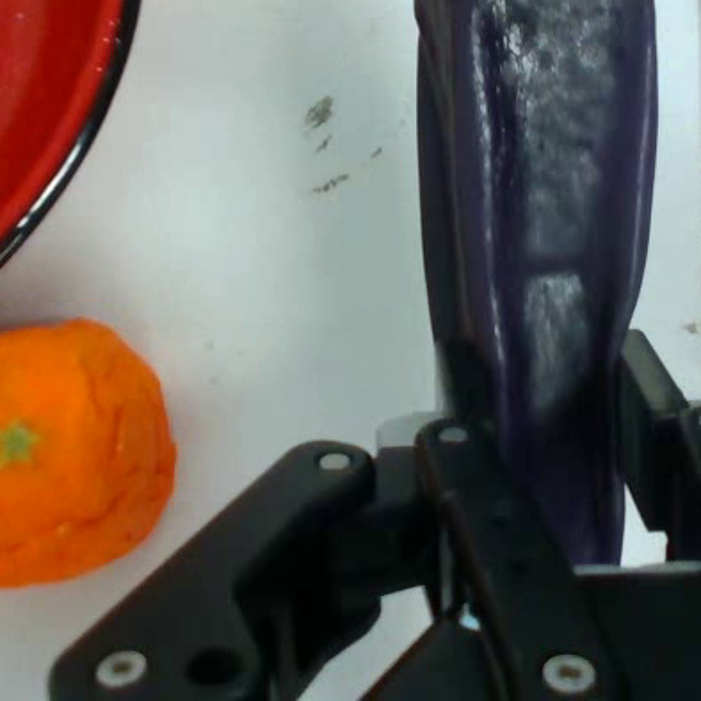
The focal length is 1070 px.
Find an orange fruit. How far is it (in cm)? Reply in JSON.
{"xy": [36, 452], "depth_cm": 22.2}
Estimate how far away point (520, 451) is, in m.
0.18
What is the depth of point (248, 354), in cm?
27.6
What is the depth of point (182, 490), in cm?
26.9
